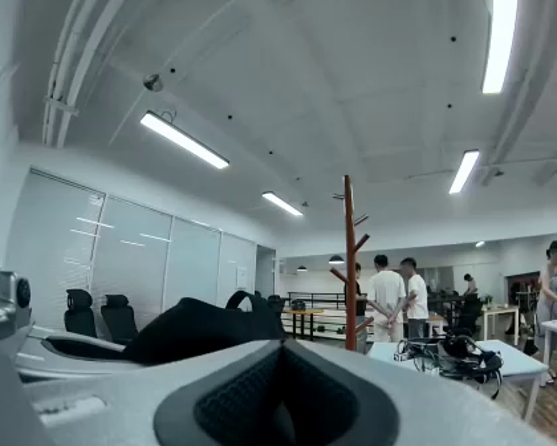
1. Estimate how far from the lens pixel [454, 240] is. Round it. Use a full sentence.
The distance from the camera to pixel [454, 240] is 11 ft.
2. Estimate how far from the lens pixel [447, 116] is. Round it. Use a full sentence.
Pixel [447, 116] sits 7 ft from the camera.
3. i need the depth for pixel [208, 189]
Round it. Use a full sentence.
In this image, the depth of pixel [208, 189] is roughly 13 ft.
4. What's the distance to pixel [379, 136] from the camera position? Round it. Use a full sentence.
The distance from the camera to pixel [379, 136] is 10 ft.
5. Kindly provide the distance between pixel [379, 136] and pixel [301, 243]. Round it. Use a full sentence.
The actual distance between pixel [379, 136] and pixel [301, 243] is close to 11 ft.
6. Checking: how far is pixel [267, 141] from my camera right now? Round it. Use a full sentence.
Pixel [267, 141] has a depth from the camera of 11 ft.
